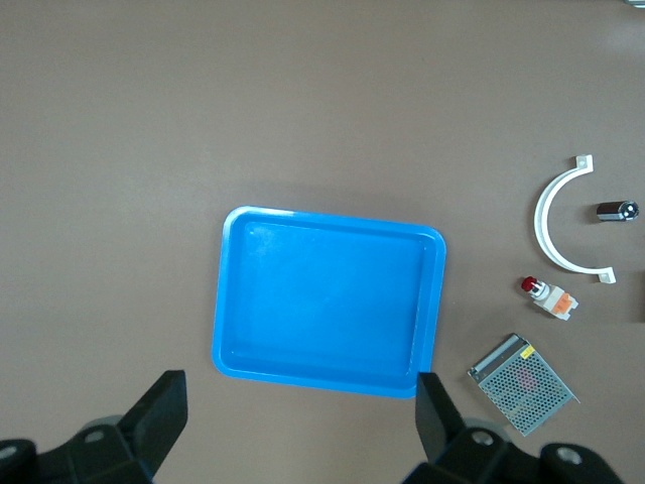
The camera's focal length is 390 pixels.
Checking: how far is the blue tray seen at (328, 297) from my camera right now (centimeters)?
61.3
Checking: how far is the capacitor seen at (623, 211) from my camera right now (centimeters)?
55.3
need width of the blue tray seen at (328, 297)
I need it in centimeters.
33.1
